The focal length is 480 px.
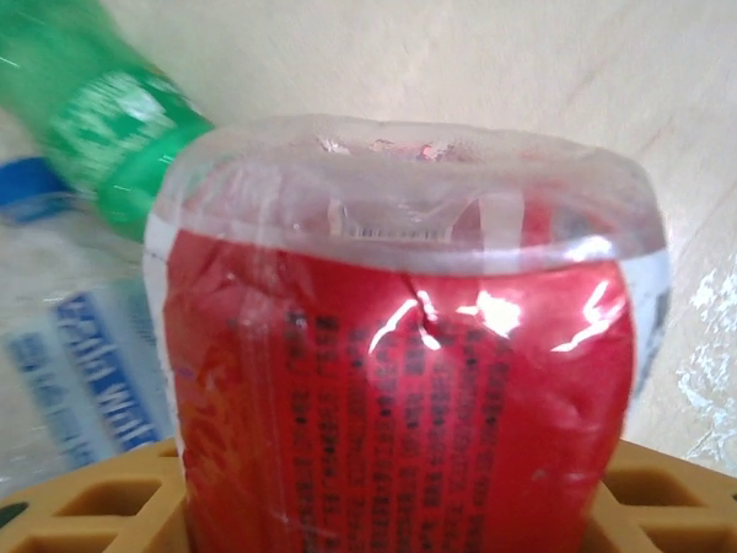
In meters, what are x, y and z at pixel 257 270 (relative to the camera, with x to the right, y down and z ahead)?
(-0.013, -0.001, 0.056)

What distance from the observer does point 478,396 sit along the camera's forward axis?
5.3 cm

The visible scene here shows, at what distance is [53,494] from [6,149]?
0.765ft

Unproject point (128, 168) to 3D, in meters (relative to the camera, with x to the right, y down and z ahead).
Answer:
(-0.089, -0.040, 0.175)

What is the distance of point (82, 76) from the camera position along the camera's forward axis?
6.90 inches

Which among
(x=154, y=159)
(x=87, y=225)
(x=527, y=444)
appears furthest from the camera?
(x=87, y=225)

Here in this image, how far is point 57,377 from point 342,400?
0.175 m

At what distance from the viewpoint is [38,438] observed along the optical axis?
199mm

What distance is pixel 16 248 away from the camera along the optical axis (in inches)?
7.56

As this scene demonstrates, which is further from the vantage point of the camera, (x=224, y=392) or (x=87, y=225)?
(x=87, y=225)

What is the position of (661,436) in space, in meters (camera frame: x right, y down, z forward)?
(0.150, 0.082, 0.244)

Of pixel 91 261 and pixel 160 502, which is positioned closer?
pixel 160 502

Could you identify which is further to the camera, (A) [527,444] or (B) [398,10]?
(B) [398,10]

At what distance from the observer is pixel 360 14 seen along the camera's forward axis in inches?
9.07

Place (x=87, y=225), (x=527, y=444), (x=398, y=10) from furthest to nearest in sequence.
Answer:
(x=398, y=10) > (x=87, y=225) > (x=527, y=444)

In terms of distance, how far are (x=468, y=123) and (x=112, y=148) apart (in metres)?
0.158

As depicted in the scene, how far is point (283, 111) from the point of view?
0.233 metres

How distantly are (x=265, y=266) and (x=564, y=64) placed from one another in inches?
9.11

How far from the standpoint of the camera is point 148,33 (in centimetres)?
23.0

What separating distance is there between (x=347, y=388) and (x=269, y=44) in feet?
0.731

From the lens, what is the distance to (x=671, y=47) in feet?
0.762

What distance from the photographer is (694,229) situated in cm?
23.8

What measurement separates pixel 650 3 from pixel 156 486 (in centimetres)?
28.7
